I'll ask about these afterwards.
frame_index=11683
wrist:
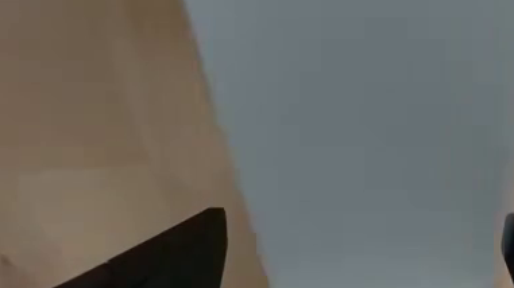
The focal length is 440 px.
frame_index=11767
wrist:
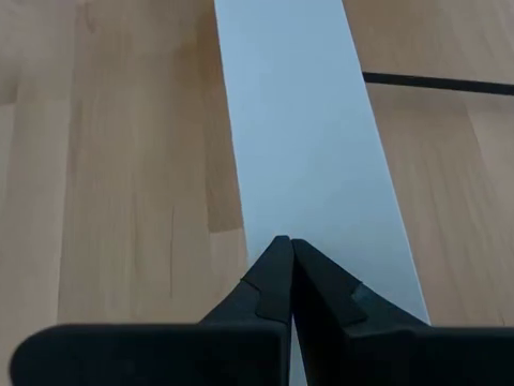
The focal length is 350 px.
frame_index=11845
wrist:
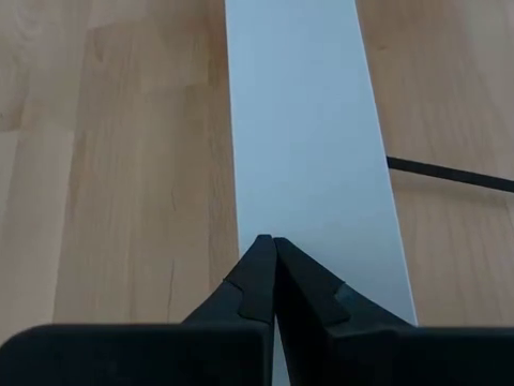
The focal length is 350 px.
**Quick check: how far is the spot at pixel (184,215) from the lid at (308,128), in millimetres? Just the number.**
87

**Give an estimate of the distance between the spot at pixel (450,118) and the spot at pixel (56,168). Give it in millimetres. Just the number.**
217

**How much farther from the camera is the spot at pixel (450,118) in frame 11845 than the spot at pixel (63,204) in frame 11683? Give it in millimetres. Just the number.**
28

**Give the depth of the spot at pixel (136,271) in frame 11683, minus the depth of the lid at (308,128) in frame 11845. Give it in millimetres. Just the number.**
-44

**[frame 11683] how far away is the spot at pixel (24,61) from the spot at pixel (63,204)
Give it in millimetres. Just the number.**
45

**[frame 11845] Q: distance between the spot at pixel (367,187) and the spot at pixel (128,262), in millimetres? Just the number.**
126

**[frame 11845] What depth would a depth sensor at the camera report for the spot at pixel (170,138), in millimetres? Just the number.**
194

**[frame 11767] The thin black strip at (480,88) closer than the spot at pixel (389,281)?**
No.

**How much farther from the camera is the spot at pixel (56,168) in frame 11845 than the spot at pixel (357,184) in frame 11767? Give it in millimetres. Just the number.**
99

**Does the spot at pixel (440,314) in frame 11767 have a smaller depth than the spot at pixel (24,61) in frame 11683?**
No.

